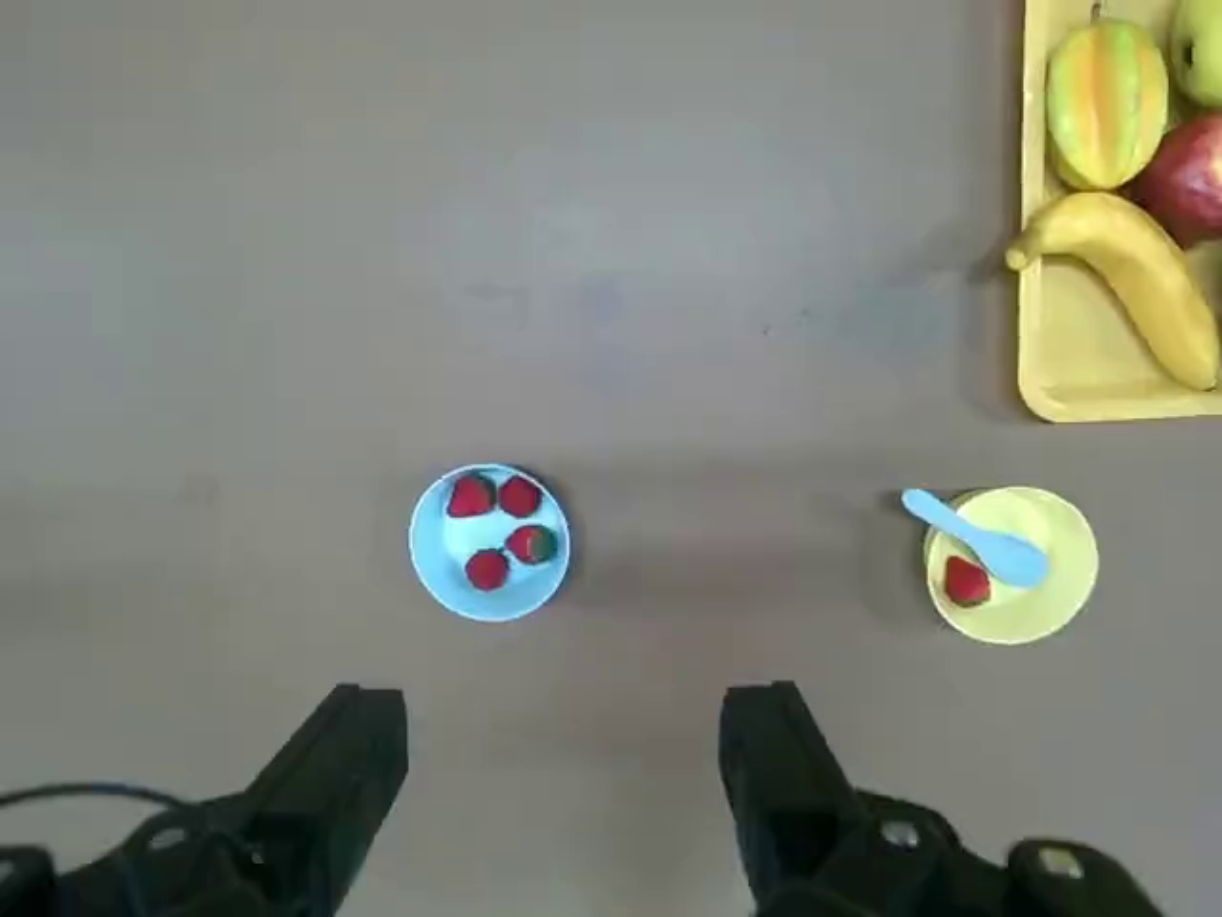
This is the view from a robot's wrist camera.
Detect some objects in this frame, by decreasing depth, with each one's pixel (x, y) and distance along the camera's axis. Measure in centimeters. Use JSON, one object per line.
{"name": "blue bowl", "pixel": [440, 545], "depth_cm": 57.2}
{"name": "red strawberry", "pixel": [487, 570], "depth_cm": 55.8}
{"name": "red strawberry", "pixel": [529, 543], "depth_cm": 55.1}
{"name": "red strawberry", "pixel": [472, 495], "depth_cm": 54.9}
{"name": "yellow bowl", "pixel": [1012, 616], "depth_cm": 54.7}
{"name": "red strawberry", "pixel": [520, 497], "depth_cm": 54.7}
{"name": "blue spoon", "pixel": [1016, 562], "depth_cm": 54.6}
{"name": "red strawberry", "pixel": [965, 583], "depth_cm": 54.6}
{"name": "yellow tray", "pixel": [1079, 360], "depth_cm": 54.4}
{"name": "yellow banana", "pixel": [1148, 272], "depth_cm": 49.3}
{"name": "yellow striped fruit", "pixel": [1108, 81], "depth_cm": 46.3}

